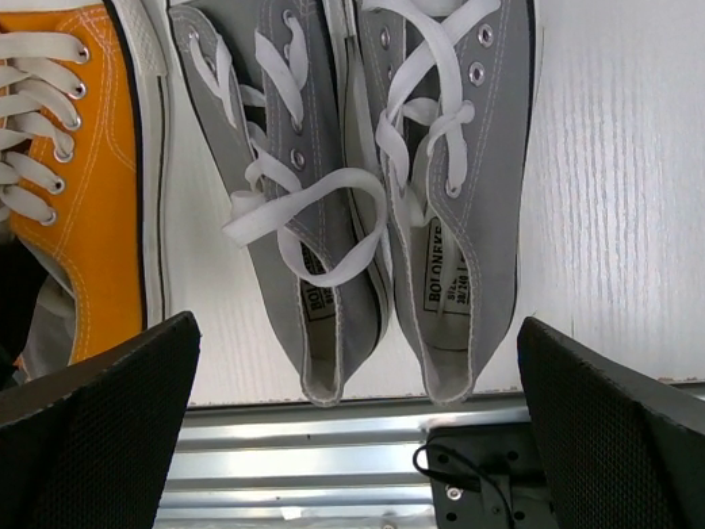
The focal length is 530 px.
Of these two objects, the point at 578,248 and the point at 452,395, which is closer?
the point at 452,395

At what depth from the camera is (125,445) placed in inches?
4.23

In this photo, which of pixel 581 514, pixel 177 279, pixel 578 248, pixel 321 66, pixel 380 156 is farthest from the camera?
pixel 177 279

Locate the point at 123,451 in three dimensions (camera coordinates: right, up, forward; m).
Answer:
(-0.046, -0.037, 0.107)

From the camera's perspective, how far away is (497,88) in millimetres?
222

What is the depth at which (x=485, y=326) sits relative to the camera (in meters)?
0.240

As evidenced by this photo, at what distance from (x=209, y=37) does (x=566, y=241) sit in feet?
0.669

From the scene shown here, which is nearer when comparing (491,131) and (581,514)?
(581,514)

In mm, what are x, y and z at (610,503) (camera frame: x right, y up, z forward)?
(47, -43, 93)

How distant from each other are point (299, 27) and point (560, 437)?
19.3cm

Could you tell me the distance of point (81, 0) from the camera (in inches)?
10.31

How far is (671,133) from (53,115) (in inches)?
12.05

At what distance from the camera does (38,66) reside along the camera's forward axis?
0.260 meters

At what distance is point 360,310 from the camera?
0.846 feet

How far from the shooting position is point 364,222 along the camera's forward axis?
0.809 feet

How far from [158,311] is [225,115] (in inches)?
5.26

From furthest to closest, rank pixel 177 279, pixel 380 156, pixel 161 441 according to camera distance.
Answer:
pixel 177 279 → pixel 380 156 → pixel 161 441

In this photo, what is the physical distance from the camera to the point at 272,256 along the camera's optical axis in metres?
0.258

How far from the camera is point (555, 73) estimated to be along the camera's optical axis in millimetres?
259

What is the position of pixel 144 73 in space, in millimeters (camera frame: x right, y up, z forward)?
(-110, 101, 282)

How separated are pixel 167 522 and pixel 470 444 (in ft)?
0.743

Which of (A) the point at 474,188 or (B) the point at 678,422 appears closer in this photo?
(B) the point at 678,422

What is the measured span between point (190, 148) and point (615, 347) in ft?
0.864
